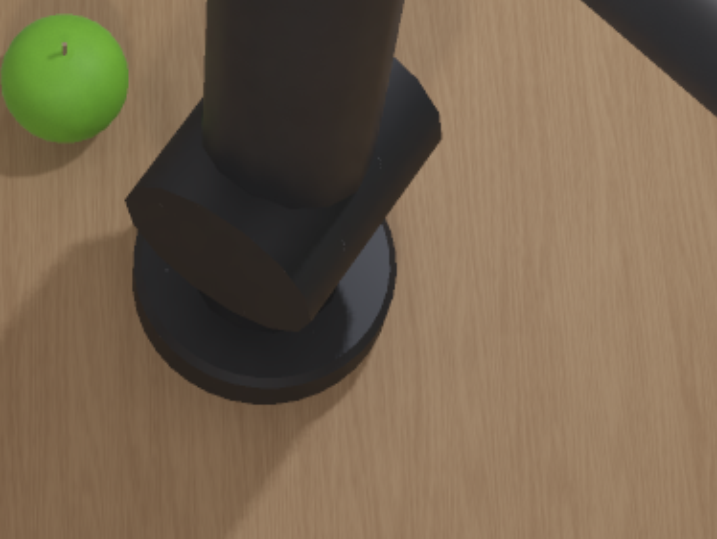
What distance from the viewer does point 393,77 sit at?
1.100m

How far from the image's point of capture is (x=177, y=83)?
4.274 feet

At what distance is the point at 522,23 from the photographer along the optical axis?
4.386ft

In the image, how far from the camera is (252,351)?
3.994 ft

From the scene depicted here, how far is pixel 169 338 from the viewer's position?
1217 millimetres

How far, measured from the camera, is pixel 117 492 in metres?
1.221

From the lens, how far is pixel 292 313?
1.107 m

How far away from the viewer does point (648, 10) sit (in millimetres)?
753
